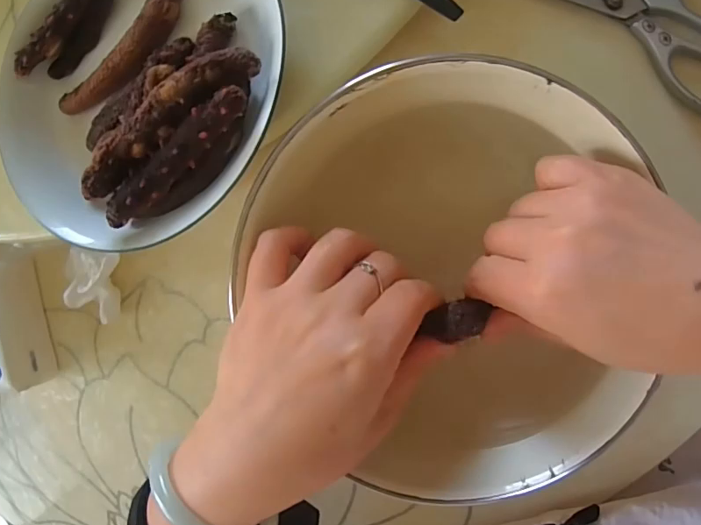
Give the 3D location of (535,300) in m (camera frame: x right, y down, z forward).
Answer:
(0.070, 0.014, 0.197)

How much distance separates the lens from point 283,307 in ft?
0.733

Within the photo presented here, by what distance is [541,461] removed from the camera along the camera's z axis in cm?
23.6

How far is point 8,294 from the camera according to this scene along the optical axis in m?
0.326

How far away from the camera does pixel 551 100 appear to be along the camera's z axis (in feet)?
0.718

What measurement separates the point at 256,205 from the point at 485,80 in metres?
0.117

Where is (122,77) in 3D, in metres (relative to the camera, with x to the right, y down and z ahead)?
(-0.123, -0.100, 0.261)

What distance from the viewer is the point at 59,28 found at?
0.848ft

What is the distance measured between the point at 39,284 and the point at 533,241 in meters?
0.347

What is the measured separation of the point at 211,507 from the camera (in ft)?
0.698

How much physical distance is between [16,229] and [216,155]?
18.1 centimetres

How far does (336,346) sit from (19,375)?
0.845ft

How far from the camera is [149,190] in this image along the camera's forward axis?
0.244 meters

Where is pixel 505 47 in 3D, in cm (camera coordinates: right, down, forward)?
(9.2, -12.7, 29.1)

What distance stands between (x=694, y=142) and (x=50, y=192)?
38.1 cm

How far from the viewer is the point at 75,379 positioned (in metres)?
0.361

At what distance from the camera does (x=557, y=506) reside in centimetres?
30.9
